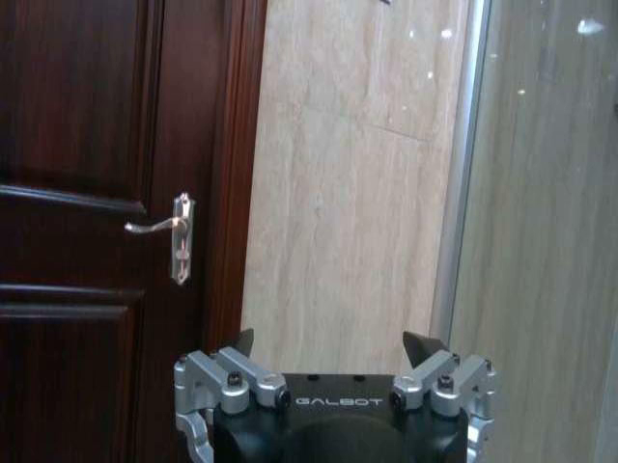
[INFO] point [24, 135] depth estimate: 59.9 centimetres
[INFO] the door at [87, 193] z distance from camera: 64.1 centimetres
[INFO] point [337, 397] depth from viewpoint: 13.4 centimetres
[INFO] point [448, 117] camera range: 81.1 centimetres
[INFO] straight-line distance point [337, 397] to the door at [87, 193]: 70.4 centimetres
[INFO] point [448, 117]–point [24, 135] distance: 93.0 centimetres
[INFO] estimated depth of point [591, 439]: 117.9 centimetres
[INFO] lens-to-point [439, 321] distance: 81.8 centimetres
